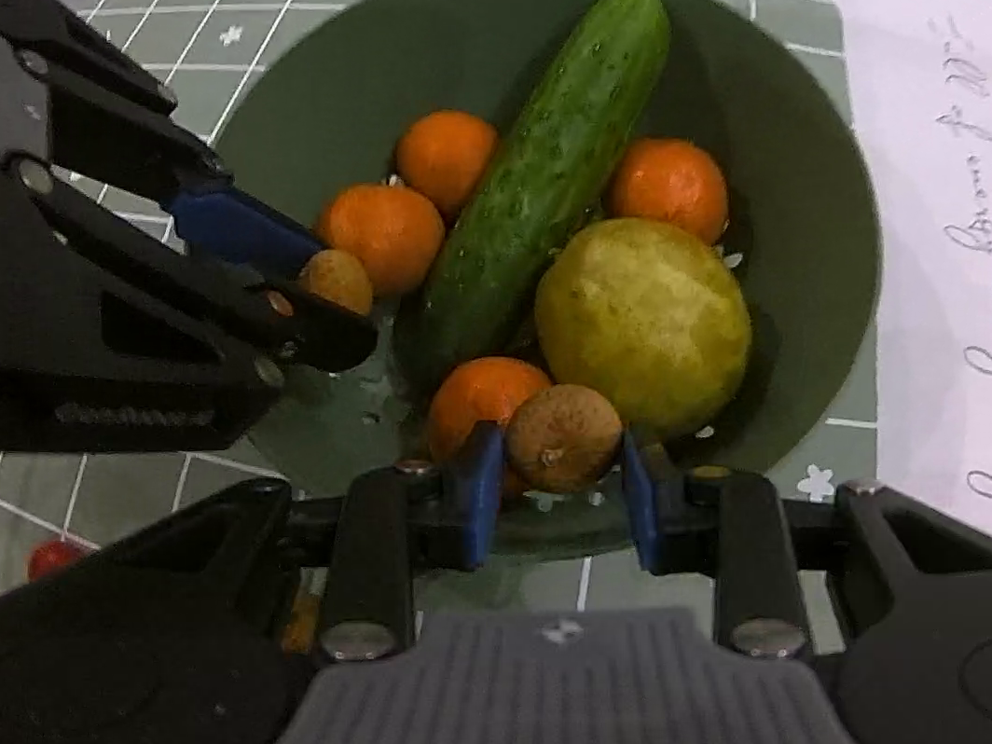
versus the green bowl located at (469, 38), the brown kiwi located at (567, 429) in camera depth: closer
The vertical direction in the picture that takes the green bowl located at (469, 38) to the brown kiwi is down.
